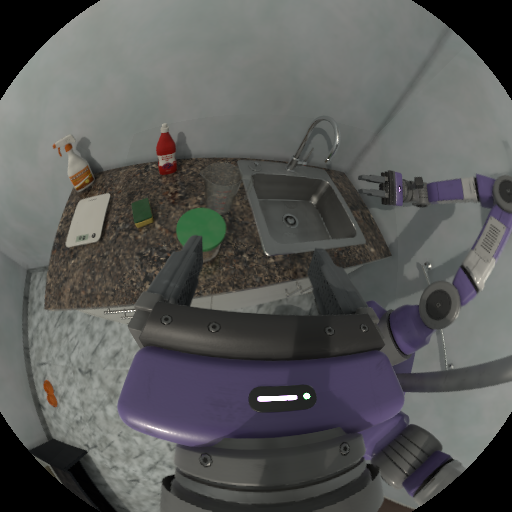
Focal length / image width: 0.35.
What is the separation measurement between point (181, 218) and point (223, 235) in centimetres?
12.5

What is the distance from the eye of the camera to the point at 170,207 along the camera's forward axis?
22.43 inches

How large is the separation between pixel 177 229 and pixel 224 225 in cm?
12.5

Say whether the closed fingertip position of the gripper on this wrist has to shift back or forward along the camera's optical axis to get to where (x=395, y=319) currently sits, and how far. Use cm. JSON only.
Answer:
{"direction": "forward", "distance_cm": 17.8}

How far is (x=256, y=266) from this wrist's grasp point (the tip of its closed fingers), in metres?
0.41

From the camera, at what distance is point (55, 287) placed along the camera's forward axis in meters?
0.33

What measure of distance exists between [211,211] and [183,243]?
12.4 cm

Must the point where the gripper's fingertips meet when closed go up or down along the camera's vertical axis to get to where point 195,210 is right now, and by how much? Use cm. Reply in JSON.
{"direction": "up", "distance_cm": 12.5}

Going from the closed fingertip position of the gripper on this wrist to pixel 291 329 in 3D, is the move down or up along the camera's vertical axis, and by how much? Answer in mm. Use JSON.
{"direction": "down", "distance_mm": 27}

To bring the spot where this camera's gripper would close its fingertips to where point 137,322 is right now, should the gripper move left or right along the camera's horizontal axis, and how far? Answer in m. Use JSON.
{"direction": "left", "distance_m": 0.053}

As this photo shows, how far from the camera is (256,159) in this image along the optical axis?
0.81 metres

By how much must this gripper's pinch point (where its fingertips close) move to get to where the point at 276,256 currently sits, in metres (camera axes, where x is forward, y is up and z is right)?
(0.438, -0.002, 0.066)

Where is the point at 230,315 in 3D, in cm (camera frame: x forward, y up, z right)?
(6.4, -2.2, -0.9)

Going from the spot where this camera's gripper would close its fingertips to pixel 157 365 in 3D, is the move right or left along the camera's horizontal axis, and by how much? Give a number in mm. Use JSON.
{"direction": "left", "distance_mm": 31}

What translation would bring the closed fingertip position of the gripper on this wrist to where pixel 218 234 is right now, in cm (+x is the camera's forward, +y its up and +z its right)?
(30.0, 5.5, -9.8)

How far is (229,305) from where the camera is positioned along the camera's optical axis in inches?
39.70

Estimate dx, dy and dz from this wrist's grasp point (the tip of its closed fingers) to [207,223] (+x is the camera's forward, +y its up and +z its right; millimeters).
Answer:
(306, 86, -130)

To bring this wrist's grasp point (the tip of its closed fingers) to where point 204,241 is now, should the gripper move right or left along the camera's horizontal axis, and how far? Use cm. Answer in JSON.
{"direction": "left", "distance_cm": 13.0}

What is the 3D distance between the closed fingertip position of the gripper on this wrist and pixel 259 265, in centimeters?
40.9

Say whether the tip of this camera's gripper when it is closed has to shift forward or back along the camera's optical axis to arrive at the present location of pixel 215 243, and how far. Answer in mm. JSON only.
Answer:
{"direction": "forward", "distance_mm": 287}
